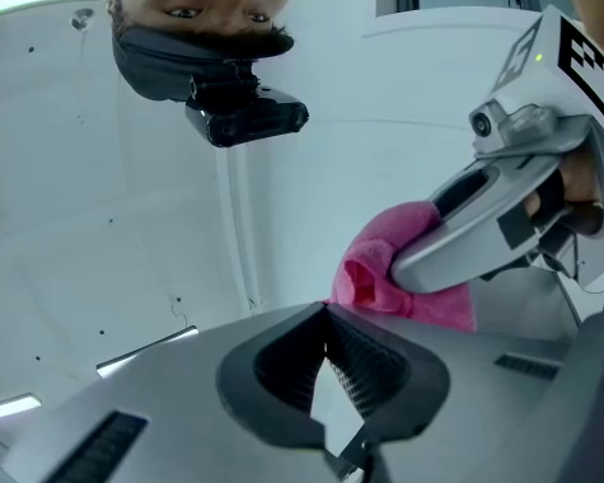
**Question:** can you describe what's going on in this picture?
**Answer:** a person wearing a dark cap with a camera-like device attached to it appears upside down at the top, in a mostly white room. on the right, a hand holds a grey and white gripper device with a black and white marker on it, up against a bunched piece of pink fabric. the dark jaws of the gripper this was shot from are in the foreground.

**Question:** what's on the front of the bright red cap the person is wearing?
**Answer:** the cap is dark, not red, and there's a black camera-like device on it.

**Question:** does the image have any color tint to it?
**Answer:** yeah, it has a cool bluish-green cast.

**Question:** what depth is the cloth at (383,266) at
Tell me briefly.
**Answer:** Roughly 0.10 m from the viewpoint.

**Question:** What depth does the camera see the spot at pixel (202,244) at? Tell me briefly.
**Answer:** I'd estimate 2.11 m.

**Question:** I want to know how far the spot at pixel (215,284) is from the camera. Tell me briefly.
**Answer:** Close to 2.40 m.

